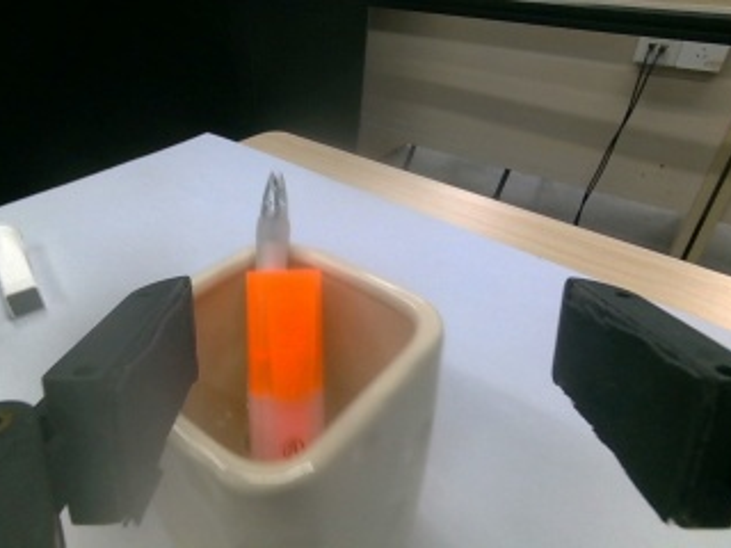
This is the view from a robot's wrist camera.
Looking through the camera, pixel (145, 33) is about 73 centimetres away.
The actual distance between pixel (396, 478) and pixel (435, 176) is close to 194 centimetres.
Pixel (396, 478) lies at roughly 15 centimetres from the camera.
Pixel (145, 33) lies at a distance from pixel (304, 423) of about 78 centimetres.
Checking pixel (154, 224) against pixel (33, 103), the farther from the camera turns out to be pixel (33, 103).
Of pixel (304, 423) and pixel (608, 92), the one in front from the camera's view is pixel (304, 423).
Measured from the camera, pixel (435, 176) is 201 centimetres away.
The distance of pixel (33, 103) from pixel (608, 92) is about 126 centimetres.
